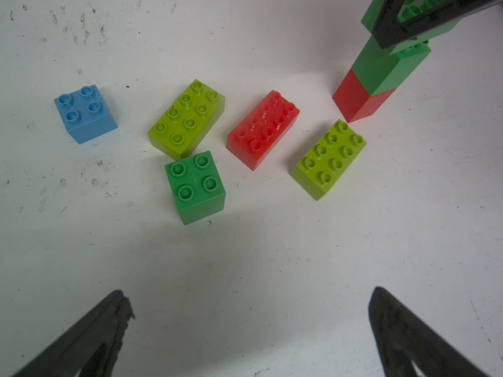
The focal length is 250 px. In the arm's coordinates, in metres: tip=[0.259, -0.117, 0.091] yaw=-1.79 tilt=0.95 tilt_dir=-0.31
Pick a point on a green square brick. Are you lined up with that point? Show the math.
Green square brick: at (193, 176)
Spot straight below the gripper: (235, 299)
Gap right in the picture ≈ -0.031 m
Gap up in the picture ≈ 0.066 m
Picture right, in the arm's axes = (cos(yaw), sin(yaw)) = (cos(-1.79), sin(-1.79)) = (-0.217, -0.976)
Picture up, in the arm's axes = (-sin(yaw), cos(yaw)) = (0.976, -0.217)
Move = gap right * picture right + gap up * picture up = -0.031 * (-0.217, -0.976) + 0.066 * (0.976, -0.217) = (0.071, 0.016) m
Goal = tip + move = (0.259, -0.117) + (0.071, 0.016) = (0.330, -0.101) m
Length of the move = sqrt(0.071^2 + 0.016^2) = 0.073 m
Lined up (within 0.02 m)? 0.073 >= 0.02, so no
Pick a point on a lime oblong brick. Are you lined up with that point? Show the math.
Lime oblong brick: at (182, 127)
Spot straight below the gripper: (235, 299)
Gap right in the picture ≈ -0.047 m
Gap up in the picture ≈ 0.114 m
Picture right, in the arm's axes = (cos(yaw), sin(yaw)) = (cos(-1.79), sin(-1.79)) = (-0.217, -0.976)
Picture up, in the arm's axes = (-sin(yaw), cos(yaw)) = (0.976, -0.217)
Move = gap right * picture right + gap up * picture up = -0.047 * (-0.217, -0.976) + 0.114 * (0.976, -0.217) = (0.121, 0.021) m
Goal = tip + move = (0.259, -0.117) + (0.121, 0.021) = (0.380, -0.096) m
Length of the move = sqrt(0.121^2 + 0.021^2) = 0.123 m
Lined up (within 0.02 m)? 0.123 >= 0.02, so no
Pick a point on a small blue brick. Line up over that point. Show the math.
Small blue brick: at (82, 108)
Spot straight below the gripper: (235, 299)
Gap right in the picture ≈ -0.123 m
Gap up in the picture ≈ 0.122 m
Picture right, in the arm's axes = (cos(yaw), sin(yaw)) = (cos(-1.79), sin(-1.79)) = (-0.217, -0.976)
Picture up, in the arm's axes = (-sin(yaw), cos(yaw)) = (0.976, -0.217)
Move = gap right * picture right + gap up * picture up = -0.123 * (-0.217, -0.976) + 0.122 * (0.976, -0.217) = (0.146, 0.094) m
Goal = tip + move = (0.259, -0.117) + (0.146, 0.094) = (0.405, -0.023) m
Length of the move = sqrt(0.146^2 + 0.094^2) = 0.174 m
Already lined up (within 0.02 m)? 0.174 >= 0.02, so no
